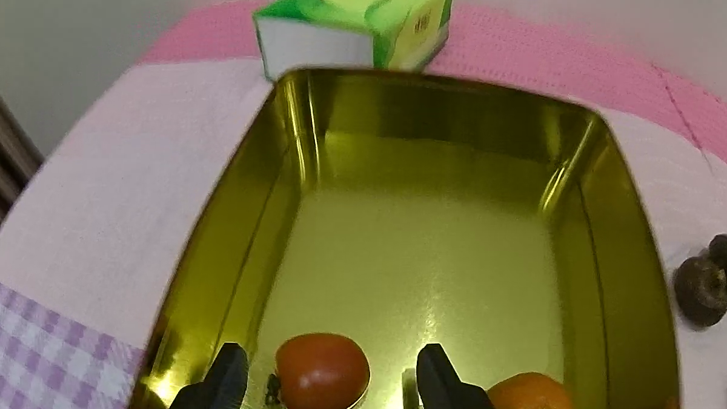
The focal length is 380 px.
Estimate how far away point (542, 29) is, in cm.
29.5
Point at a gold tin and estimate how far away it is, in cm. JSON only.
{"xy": [632, 231], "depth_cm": 12.3}
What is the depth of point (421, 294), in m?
0.159
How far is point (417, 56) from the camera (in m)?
0.235
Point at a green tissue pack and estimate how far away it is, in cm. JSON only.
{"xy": [358, 19], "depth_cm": 18.3}
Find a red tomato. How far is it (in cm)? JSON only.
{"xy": [322, 377], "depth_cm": 11.9}
